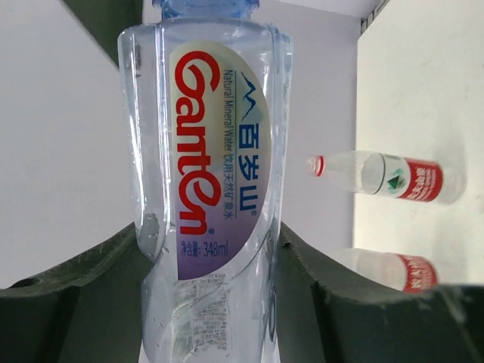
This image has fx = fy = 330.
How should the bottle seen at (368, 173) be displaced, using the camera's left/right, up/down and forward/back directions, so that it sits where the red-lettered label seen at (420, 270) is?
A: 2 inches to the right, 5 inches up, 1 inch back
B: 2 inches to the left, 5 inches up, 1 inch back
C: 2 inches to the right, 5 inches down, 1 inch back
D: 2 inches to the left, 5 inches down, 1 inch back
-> C
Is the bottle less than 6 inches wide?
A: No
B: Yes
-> B
